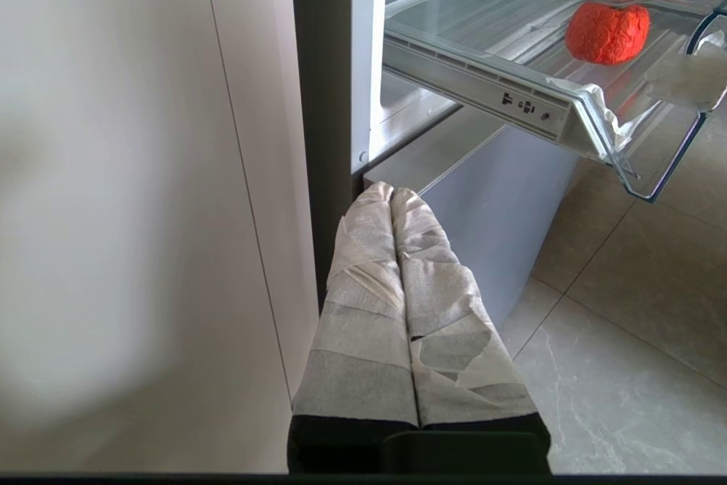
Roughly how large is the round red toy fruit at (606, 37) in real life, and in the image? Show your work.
Real span ≈ 5.3 cm
Edge pixels: (605, 64), (608, 6)
Span in the image = √((608 - 605)² + (64 - 6)²) = 58 px
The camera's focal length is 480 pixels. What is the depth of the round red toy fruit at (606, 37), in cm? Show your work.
Depth = focal length × real span / span in the image = 480 × 5.3 / 58 = 43.9 cm
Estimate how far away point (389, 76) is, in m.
0.442
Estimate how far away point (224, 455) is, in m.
0.556
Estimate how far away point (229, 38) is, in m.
0.293
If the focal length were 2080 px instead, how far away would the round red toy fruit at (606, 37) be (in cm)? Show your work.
Depth = focal length × real span / span in the image = 2080 × 5.3 / 58 = 190.1 cm
